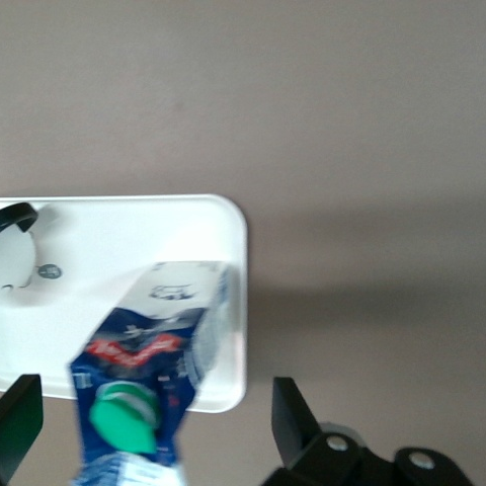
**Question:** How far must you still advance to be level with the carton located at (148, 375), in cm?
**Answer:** 3.2

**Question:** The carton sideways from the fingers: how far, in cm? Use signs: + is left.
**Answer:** 0.8

